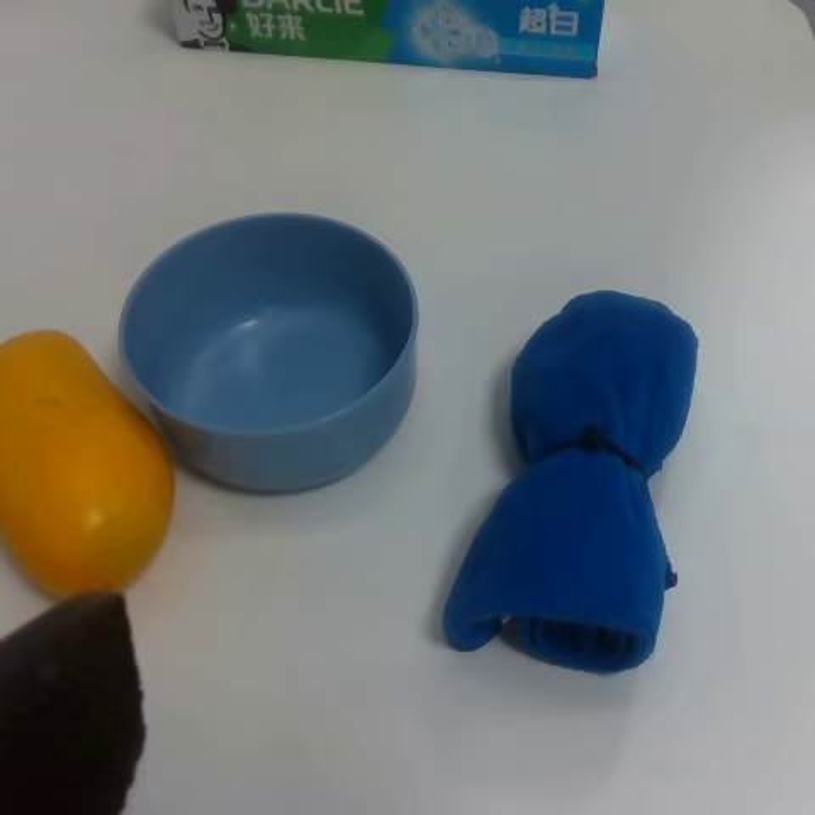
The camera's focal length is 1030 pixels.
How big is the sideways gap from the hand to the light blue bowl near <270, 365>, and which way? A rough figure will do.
4 inches to the left

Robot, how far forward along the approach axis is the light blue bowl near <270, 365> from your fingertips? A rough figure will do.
approx. 13 inches

